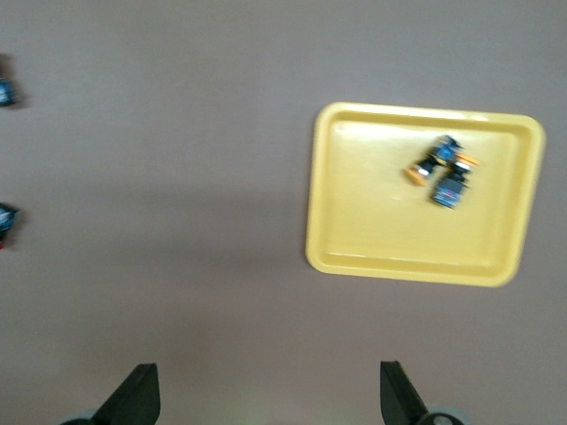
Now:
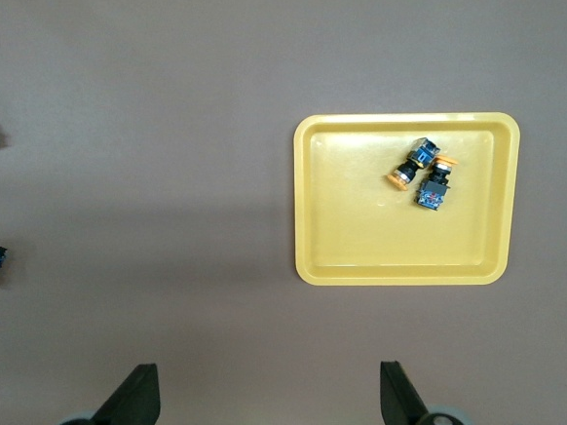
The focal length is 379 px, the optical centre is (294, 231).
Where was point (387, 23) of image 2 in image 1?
[421, 15]
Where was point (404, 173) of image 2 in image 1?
[423, 168]
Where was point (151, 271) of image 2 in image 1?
[161, 245]
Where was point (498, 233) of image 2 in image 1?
[511, 237]
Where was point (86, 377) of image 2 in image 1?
[87, 345]
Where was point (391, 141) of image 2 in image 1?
[413, 135]
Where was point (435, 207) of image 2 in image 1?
[451, 205]
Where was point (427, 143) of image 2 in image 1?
[449, 141]
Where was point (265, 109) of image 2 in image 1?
[290, 92]
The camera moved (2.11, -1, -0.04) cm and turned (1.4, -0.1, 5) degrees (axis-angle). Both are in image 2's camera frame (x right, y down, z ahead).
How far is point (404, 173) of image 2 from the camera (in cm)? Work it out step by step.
Match in image 1: (423, 168)
Lens distortion: small
With the camera's turn undone = (423, 168) rotated by (-1.4, 0.1, -5) degrees = (418, 166)
Disparity in x = 418 - 404 = 14 px
Pixels from centre = 418 - 294 = 124 px
Depth = (focal length * move right - pixels from centre * move ahead) / disparity = (379 * 2.11 - 124 * (-0.04)) / 14 = (799.69 - (-4.96)) / 14 = 804.65 / 14 = 57.5 cm
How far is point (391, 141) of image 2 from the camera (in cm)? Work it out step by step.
Match in image 1: (413, 135)
Lens distortion: small
With the camera's turn undone = (413, 135) rotated by (-1.4, 0.1, -5) degrees = (405, 135)
Disparity in x = 405 - 391 = 14 px
Pixels from centre = 405 - 294 = 111 px
Depth = (focal length * move right - pixels from centre * move ahead) / disparity = (379 * 2.11 - 111 * (-0.04)) / 14 = (799.69 - (-4.44)) / 14 = 804.13 / 14 = 57.4 cm
